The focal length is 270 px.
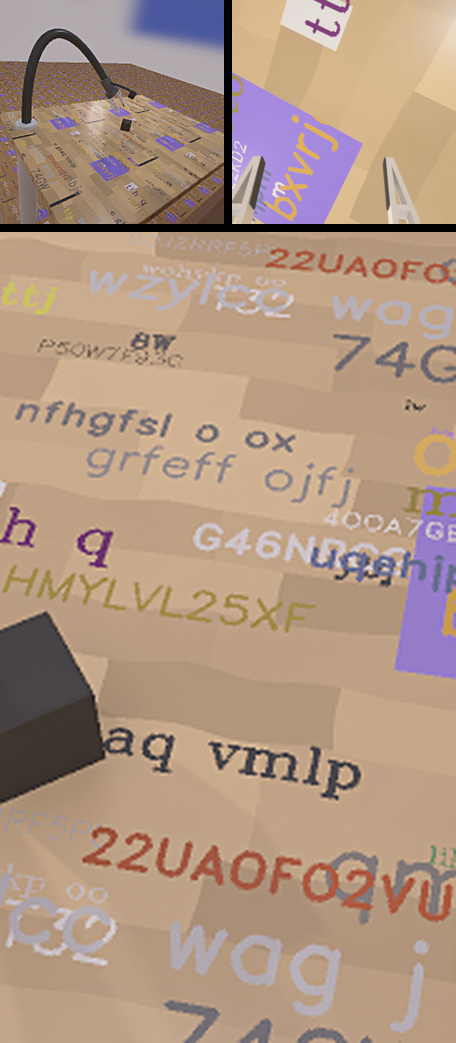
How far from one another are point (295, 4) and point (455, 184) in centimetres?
14.3

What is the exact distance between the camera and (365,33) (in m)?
0.15

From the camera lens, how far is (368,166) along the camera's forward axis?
0.17 meters

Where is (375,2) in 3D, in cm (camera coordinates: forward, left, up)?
(14.7, -1.7, 6.0)

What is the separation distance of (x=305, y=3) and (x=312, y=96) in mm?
56

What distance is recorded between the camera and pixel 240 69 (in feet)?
0.62

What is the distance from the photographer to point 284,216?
0.21 meters

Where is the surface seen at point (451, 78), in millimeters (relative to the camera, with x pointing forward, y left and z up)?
(144, -58, 18)

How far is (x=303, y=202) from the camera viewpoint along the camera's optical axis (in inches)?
7.93

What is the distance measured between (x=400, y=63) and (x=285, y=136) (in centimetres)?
9.3

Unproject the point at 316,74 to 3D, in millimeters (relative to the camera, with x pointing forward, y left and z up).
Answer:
(170, 17, 23)

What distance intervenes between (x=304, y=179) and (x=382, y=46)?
107 mm

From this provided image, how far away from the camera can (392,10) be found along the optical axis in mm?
145

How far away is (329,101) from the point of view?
0.565ft

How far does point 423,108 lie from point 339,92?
2.01 inches

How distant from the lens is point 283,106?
18.5 cm

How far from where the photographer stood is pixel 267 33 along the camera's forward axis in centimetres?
17.5
